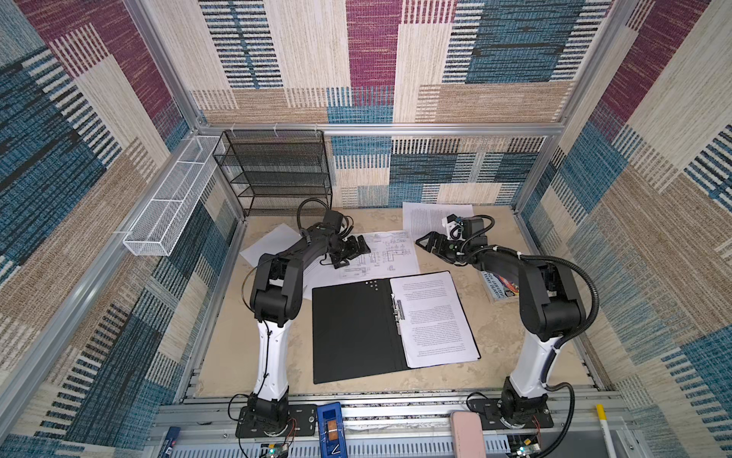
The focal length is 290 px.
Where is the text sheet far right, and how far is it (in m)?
(435, 329), 0.904 m
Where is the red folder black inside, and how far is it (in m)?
(337, 341), 0.875 m
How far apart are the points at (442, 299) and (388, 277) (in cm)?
19.7
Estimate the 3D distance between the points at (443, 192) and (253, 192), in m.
0.783
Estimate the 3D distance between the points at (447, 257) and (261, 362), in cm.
60.0
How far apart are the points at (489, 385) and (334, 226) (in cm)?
62.8
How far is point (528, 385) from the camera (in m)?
0.623
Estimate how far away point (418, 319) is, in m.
0.920
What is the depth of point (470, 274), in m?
1.031
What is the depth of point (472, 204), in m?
1.260
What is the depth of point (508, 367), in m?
0.833
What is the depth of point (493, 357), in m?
0.850
